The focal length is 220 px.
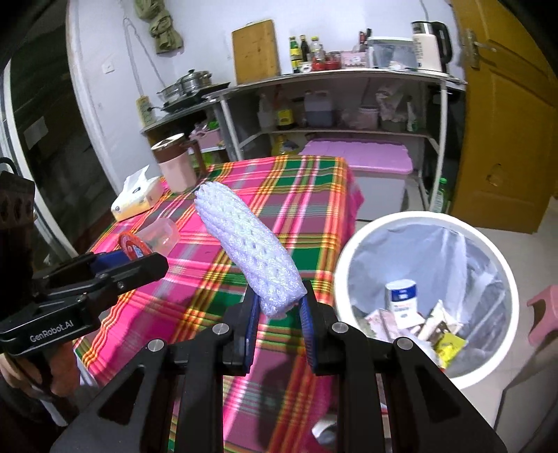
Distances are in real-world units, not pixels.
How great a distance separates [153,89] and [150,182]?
131.4 centimetres

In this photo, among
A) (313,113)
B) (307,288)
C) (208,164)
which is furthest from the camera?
(208,164)

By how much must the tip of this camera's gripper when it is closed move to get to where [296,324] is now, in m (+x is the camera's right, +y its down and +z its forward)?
(0.018, 0.051, 0.066)

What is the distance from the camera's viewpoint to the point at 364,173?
2.697 ft

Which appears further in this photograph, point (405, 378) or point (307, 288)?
point (307, 288)

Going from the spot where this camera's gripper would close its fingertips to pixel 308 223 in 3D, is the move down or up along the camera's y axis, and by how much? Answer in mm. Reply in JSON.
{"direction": "up", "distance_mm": 51}

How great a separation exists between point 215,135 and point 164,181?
22.53 inches

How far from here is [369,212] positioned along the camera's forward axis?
3.144ft

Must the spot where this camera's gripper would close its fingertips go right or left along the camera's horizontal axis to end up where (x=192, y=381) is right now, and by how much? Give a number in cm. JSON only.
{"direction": "left", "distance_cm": 2.7}

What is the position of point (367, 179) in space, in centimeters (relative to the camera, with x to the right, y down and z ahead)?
(38.2, -23.5, 84.0)

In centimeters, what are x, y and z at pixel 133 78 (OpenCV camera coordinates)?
(-101.5, -109.8, 93.8)

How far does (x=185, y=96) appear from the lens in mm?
958

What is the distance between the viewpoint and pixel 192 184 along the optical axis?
501 millimetres

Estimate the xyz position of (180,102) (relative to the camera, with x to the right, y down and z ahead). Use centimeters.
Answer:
(-55.6, -75.9, 97.3)

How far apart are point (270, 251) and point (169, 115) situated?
139.6 centimetres

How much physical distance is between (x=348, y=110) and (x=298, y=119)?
0.31 m

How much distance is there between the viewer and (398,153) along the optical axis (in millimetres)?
843

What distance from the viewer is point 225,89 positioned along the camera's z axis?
0.85 meters

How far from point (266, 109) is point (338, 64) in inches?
20.19

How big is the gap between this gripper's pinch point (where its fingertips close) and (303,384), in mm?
95

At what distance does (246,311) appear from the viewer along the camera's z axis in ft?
0.30

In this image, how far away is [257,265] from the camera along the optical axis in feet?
0.36

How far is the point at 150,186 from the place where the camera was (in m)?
0.47

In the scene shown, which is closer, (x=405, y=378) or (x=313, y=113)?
(x=405, y=378)

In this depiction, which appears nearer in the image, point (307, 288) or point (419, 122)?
point (307, 288)

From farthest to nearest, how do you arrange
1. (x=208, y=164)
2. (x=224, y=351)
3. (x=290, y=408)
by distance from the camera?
(x=208, y=164)
(x=290, y=408)
(x=224, y=351)

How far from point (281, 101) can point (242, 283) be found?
117.7 cm
